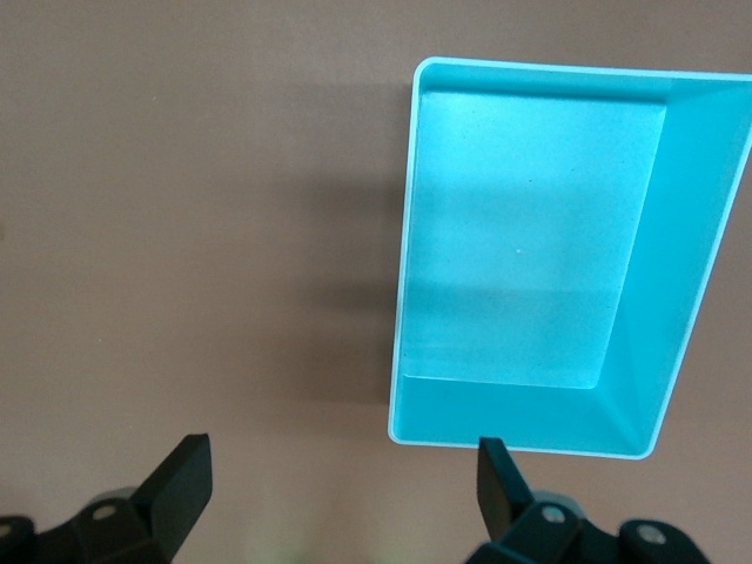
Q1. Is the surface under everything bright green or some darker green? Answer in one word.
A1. Brown

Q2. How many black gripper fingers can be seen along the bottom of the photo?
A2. Two fingers

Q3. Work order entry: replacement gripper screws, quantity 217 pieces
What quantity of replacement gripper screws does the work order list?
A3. 217 pieces

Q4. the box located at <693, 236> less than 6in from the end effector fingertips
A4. nope

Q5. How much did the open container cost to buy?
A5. I can't tell its price from the photo.

